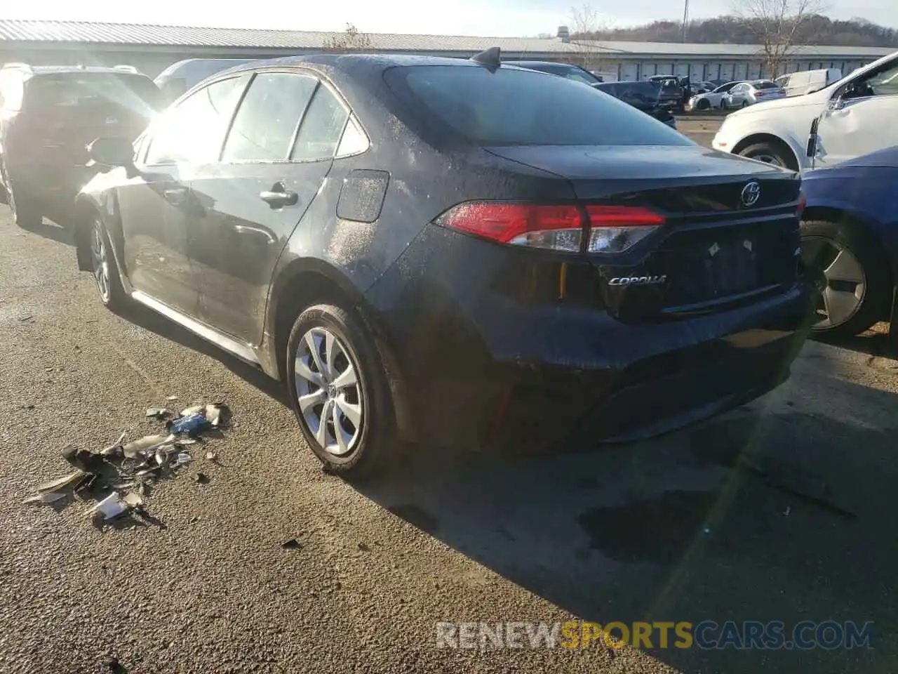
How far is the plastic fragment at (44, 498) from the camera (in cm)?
311.7
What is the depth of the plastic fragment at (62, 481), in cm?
322.5
